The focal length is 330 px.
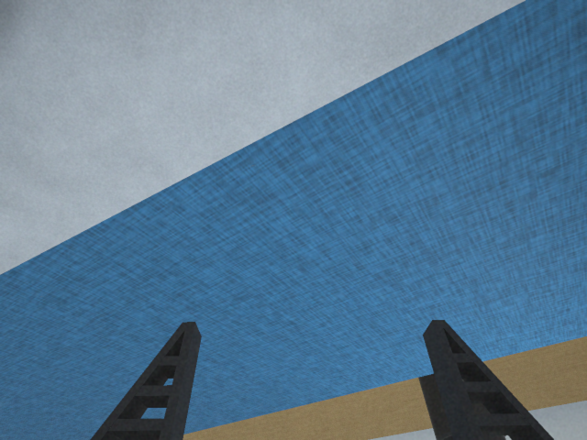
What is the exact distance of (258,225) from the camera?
16.8 centimetres

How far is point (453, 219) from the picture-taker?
6.68 inches

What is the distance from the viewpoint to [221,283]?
0.20m

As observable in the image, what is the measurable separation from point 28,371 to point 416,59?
38.0 cm

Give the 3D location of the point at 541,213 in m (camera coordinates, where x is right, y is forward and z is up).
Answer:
(0.128, 0.168, 0.004)

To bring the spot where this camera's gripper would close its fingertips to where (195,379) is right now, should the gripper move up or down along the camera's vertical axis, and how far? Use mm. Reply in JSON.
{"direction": "down", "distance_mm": 111}

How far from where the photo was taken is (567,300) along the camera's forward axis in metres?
0.23

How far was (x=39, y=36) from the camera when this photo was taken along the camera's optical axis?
0.10 meters

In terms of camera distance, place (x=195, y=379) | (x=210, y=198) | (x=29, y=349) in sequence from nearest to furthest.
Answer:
1. (x=210, y=198)
2. (x=29, y=349)
3. (x=195, y=379)

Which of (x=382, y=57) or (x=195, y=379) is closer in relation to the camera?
(x=382, y=57)

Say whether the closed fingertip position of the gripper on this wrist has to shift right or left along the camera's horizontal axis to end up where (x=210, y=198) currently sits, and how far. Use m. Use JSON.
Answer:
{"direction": "left", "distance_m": 0.047}

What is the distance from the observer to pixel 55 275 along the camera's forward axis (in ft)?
0.63

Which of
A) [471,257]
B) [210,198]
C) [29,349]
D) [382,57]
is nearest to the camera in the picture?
[382,57]

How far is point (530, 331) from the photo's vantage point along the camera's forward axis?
0.862 feet

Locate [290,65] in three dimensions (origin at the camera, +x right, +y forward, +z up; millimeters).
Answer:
(-1, 112, 53)

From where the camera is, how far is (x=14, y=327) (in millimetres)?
234

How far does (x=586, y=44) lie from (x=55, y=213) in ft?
0.74

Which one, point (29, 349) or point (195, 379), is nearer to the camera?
point (29, 349)

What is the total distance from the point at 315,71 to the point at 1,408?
1.579 feet

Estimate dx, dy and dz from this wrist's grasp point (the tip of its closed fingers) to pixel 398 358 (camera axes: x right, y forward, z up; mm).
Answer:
(87, 169, -84)

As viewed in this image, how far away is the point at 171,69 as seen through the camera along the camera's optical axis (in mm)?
111

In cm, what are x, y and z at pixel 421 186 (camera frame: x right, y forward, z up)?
(6.0, 15.3, 1.6)

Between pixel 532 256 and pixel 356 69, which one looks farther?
pixel 532 256

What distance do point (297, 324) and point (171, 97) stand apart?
7.17 inches

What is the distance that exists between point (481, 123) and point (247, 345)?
225mm

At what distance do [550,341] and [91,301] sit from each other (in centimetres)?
36.0

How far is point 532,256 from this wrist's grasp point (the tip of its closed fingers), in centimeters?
15.2
